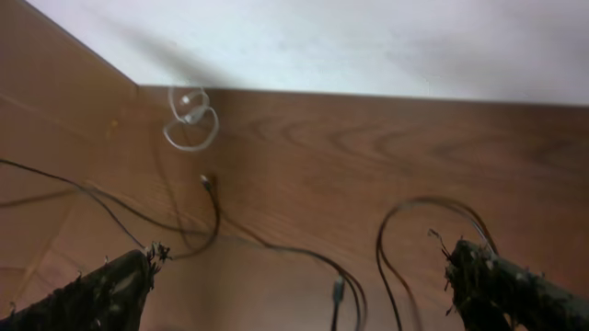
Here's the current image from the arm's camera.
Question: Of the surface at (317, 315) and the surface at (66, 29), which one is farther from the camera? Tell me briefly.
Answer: That's the surface at (66, 29).

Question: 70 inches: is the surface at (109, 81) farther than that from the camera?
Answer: no

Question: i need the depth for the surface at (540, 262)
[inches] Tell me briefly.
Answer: I'd estimate 15.7 inches.

